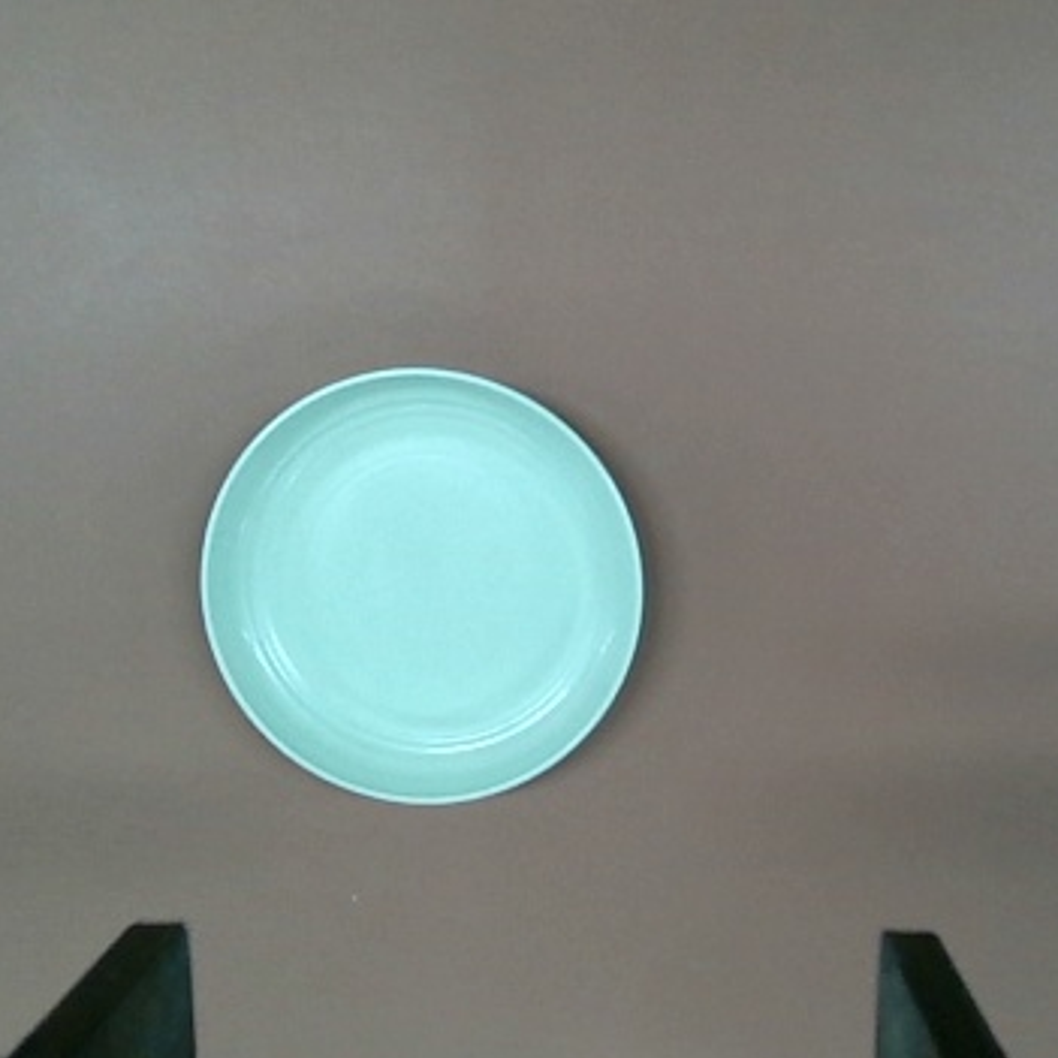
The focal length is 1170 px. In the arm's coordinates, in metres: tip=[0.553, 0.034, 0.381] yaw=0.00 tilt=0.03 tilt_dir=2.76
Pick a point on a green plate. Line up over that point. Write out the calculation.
Green plate: at (423, 556)
Going straight down, the gripper lands at: (613, 580)
Offset right in the picture ≈ -0.088 m
Offset up in the picture ≈ 0.011 m
Picture right, in the arm's axes = (cos(yaw), sin(yaw)) = (cos(0.00), sin(0.00)) = (1.000, 0.000)
Picture up, in the arm's axes = (-sin(yaw), cos(yaw)) = (0.000, 1.000)
Move = offset right × picture right + offset up × picture up = -0.088 × (1.000, 0.000) + 0.011 × (0.000, 1.000) = (-0.088, 0.011) m
Goal = tip + move = (0.553, 0.034) + (-0.088, 0.011) = (0.465, 0.045) m
Length of the move = √((-0.088)² + 0.011²) = 0.089 m
Lined up before moving (within 0.02 m)? 0.089 ≥ 0.02, so no
